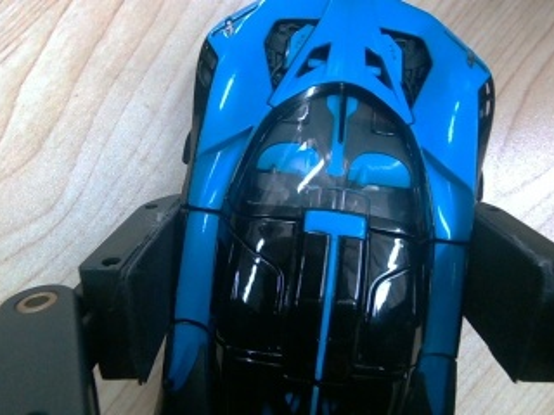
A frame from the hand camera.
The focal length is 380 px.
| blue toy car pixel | x=329, y=199 |
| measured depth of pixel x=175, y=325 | 7.5 centimetres |
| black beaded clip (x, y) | no black beaded clip visible |
